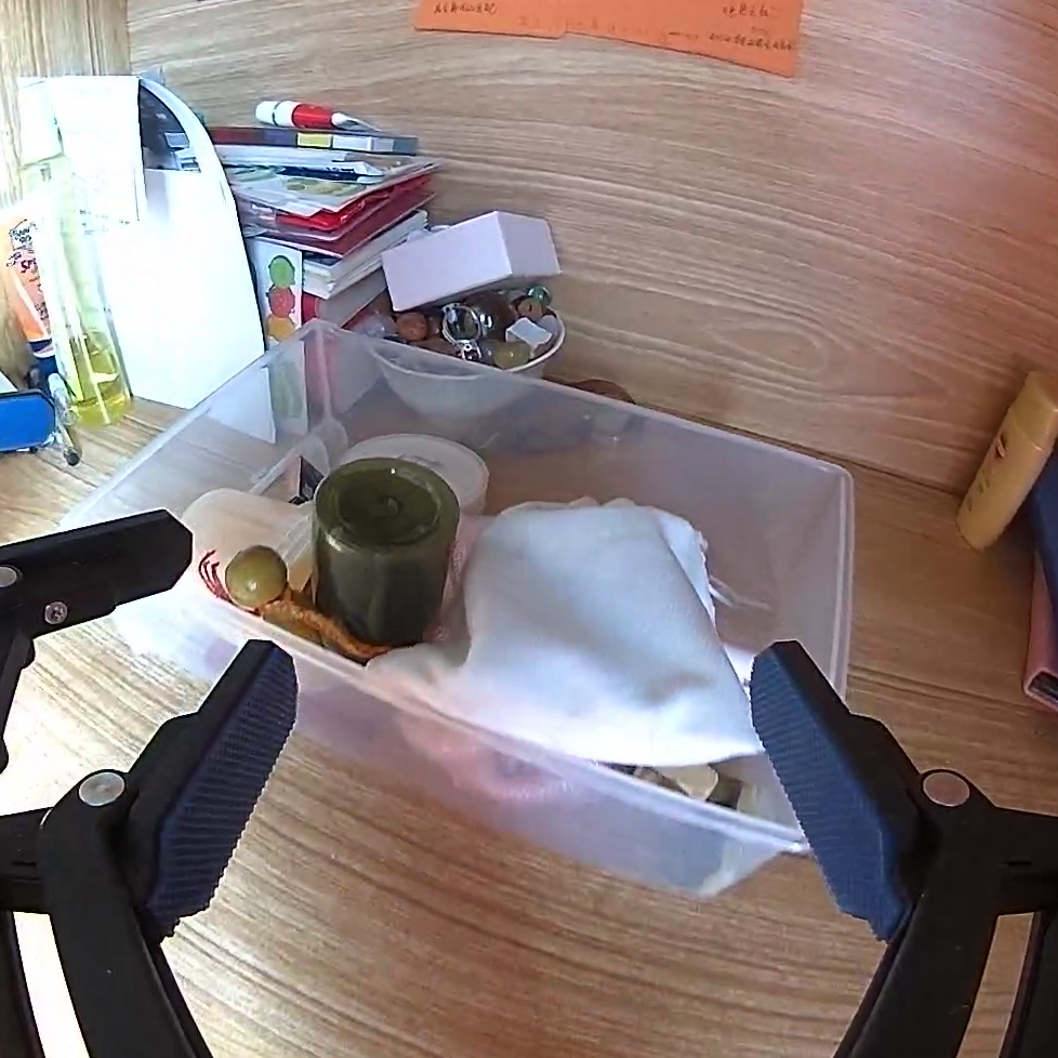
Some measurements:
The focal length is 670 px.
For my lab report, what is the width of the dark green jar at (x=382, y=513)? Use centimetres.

Something like 3.7 centimeters.

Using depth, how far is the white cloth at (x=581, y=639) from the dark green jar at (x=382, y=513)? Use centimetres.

My estimate is 6.6 centimeters.

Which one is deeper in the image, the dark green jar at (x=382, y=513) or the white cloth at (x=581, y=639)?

It would be the dark green jar.

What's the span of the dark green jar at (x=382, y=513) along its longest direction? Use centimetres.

around 5.3 centimeters

